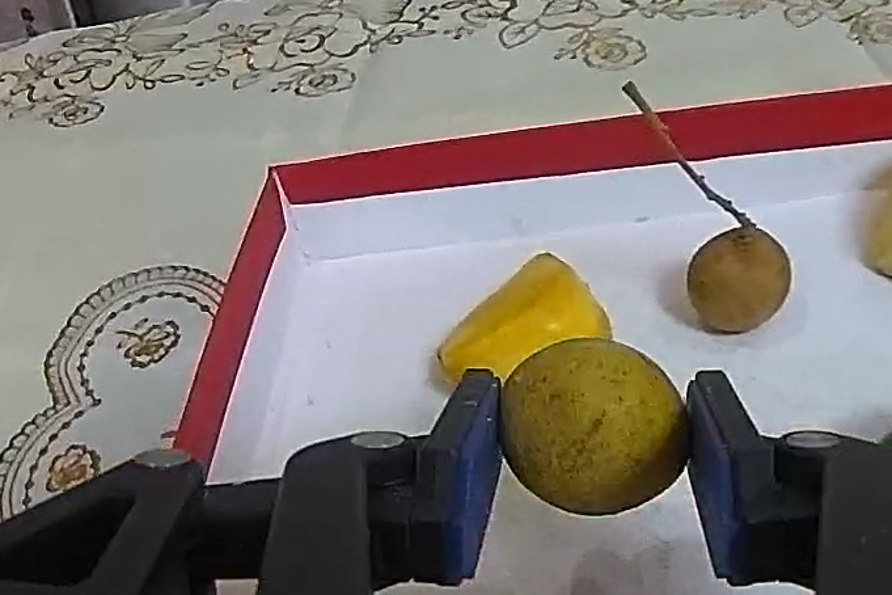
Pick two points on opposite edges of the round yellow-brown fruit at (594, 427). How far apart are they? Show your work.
Physical size ≈ 2.6 cm
Opposite edges: (594, 338), (594, 514)
Size in the image = 514 − 338 = 176 px
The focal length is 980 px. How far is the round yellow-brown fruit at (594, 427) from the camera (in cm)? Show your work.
Distance = focal length × physical size / size in the image = 980 × 2.6 / 176 = 14.5 cm
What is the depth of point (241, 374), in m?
0.234
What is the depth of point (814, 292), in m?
0.265
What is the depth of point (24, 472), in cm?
22.9
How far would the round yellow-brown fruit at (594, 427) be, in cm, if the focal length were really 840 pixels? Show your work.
Distance = focal length × physical size / size in the image = 840 × 2.6 / 176 = 12.4 cm
